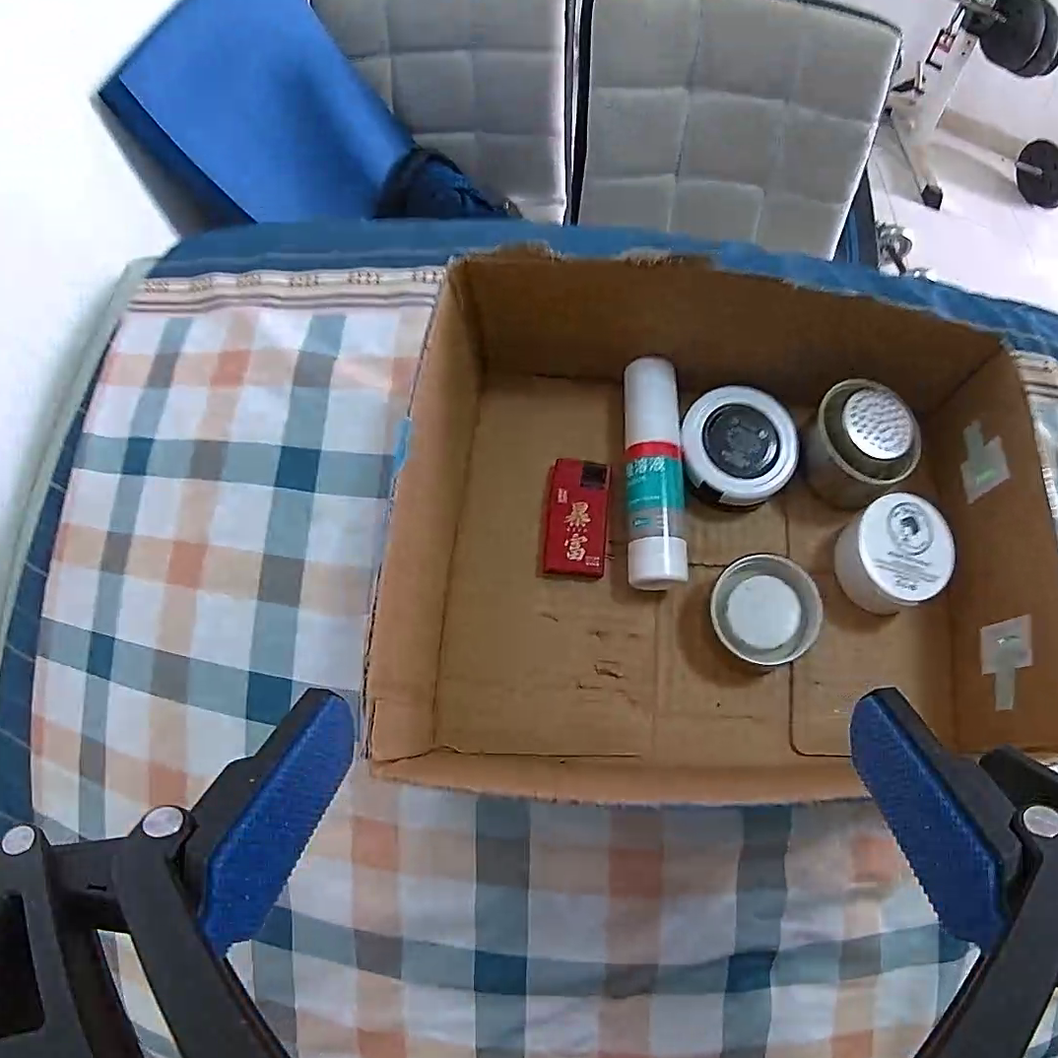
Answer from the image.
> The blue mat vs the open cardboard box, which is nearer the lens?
open cardboard box
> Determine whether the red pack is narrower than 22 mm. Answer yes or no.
no
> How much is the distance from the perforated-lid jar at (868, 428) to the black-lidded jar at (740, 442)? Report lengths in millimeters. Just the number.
78
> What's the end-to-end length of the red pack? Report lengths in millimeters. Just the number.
71
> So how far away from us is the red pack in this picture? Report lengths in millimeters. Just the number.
342
